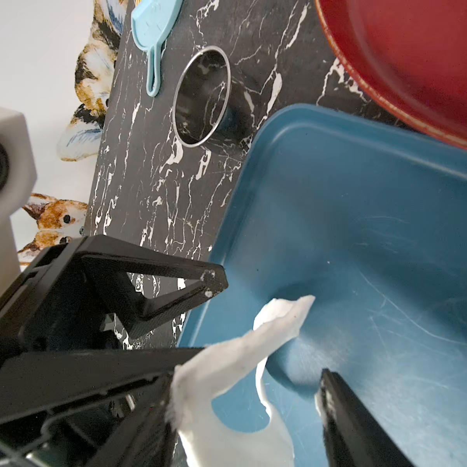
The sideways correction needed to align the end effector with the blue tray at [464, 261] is 9.8cm right.
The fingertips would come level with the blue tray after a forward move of 4.1cm.
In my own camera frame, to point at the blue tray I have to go up.
